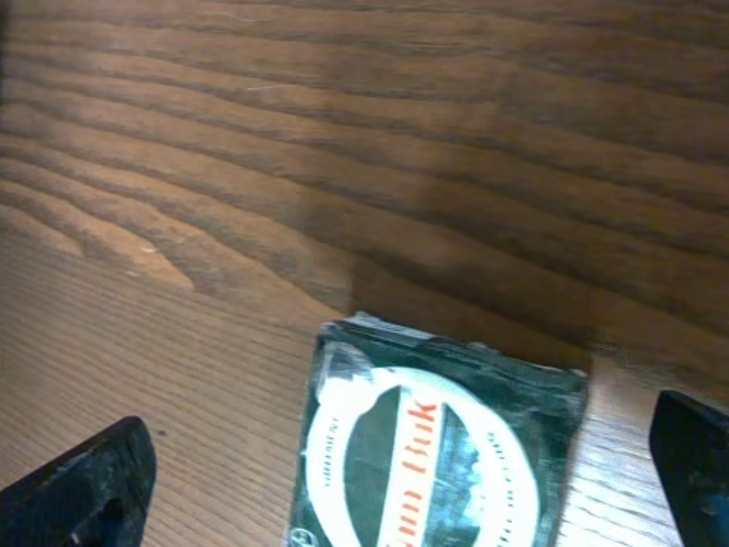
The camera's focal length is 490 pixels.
### How far does the arm still need to advance before the fingertips are even with the small green Zam-Buk box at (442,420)?
1.1 centimeters

### I need to line up with the small green Zam-Buk box. How far sideways?
1.2 centimeters to the right

